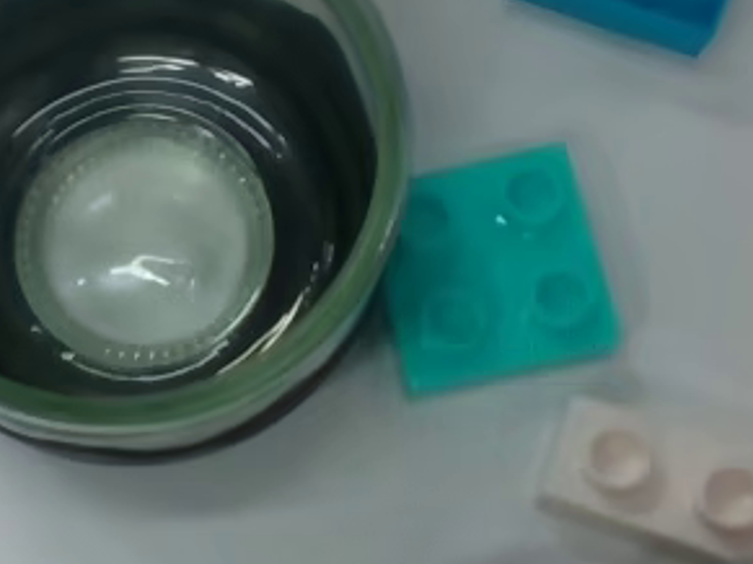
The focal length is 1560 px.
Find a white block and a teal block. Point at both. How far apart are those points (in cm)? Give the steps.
White block: at (668, 474), depth: about 22.5 cm
Teal block: at (503, 270), depth: about 23.5 cm
Offset across the image: about 3.6 cm
Depth offset = 23.5 - 22.5 = 1.0 cm
Straight-line distance = sqrt(offset across the image^2 + depth offset^2) = sqrt(3.6^2 + 1.0^2) = 3.7 cm
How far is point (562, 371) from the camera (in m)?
0.238
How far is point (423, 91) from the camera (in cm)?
25.3
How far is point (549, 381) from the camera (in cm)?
23.8
